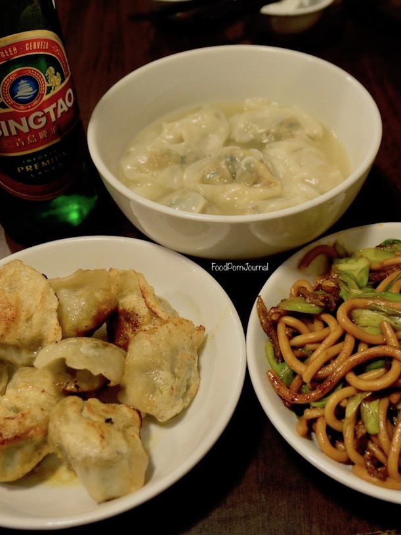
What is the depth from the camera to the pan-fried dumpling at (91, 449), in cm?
41.9
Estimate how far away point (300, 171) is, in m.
0.585
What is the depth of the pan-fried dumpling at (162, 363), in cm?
46.8
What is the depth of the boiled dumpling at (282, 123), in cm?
62.8
